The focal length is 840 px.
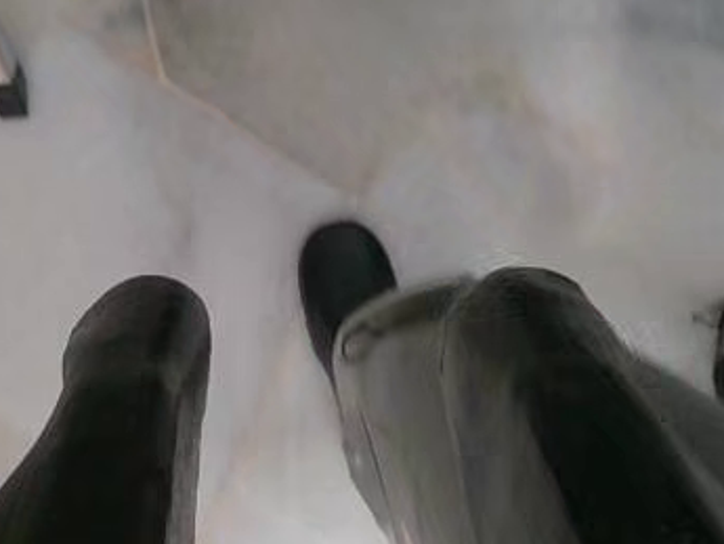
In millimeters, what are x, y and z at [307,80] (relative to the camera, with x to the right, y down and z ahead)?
(-38, -131, 588)

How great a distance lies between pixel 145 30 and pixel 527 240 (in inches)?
11.94

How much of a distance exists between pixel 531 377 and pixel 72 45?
0.557 metres

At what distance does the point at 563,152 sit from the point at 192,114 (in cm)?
25.9

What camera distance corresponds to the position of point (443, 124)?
0.601 meters

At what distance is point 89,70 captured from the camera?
0.570 m

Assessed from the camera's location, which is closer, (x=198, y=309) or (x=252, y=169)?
(x=198, y=309)

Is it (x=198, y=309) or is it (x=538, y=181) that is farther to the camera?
(x=538, y=181)

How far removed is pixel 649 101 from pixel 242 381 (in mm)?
344

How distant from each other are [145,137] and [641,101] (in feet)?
1.129

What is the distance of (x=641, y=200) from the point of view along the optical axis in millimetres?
621

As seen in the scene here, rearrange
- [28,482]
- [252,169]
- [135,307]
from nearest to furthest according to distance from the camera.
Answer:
[28,482]
[135,307]
[252,169]

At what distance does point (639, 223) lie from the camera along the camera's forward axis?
0.622 m

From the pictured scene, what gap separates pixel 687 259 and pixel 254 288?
30.6cm

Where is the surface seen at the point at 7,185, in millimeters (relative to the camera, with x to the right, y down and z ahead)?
(-249, -61, 572)

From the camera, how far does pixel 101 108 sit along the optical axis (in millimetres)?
574

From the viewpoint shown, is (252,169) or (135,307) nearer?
(135,307)

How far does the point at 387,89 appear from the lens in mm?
594

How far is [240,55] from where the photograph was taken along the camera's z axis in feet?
1.907

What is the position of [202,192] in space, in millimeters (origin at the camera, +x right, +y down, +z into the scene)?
(-112, -56, 588)

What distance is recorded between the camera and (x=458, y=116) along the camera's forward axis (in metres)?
0.601

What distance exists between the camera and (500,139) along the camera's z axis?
1.988 feet

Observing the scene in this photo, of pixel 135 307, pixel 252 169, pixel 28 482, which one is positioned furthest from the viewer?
pixel 252 169
